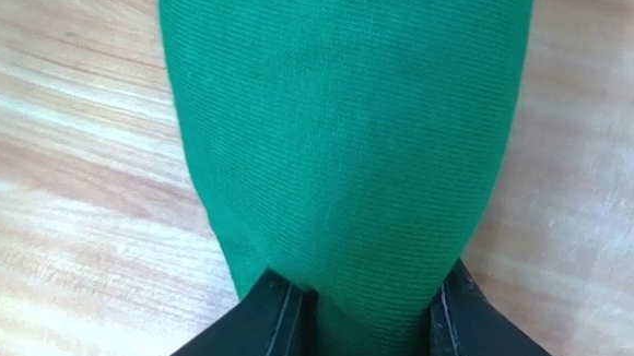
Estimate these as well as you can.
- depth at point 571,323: 200 millimeters
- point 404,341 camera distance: 112 millimeters
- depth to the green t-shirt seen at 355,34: 106 millimeters
